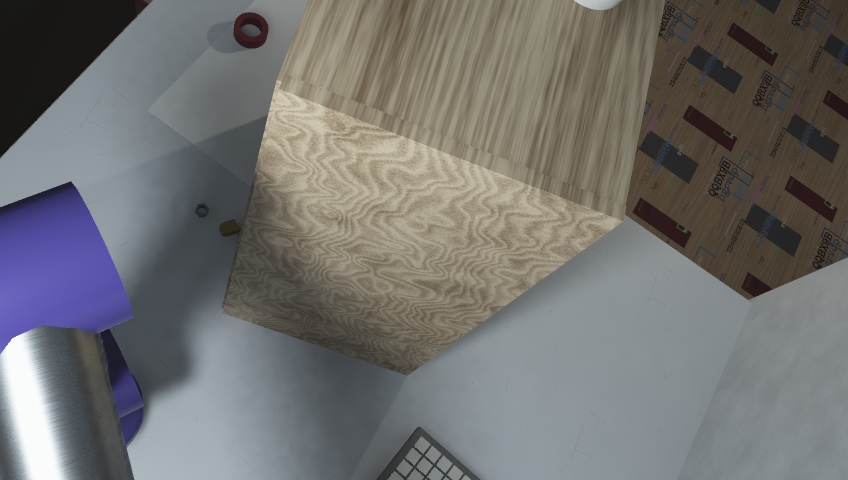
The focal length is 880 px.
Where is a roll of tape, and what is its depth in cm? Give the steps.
Location: (254, 21)
Endpoints: (234, 27), (267, 33)
Span in pixels = √((267 − 234)² + (33 − 27)²) = 34 px
True span ≈ 4.6 cm
Depth = focal length × true span / span in pixels = 880 × 4.6 / 34 = 119.1 cm
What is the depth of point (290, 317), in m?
1.07
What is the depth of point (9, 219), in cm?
51.6
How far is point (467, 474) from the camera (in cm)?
114.4
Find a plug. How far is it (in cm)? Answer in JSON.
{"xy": [230, 227], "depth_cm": 116.6}
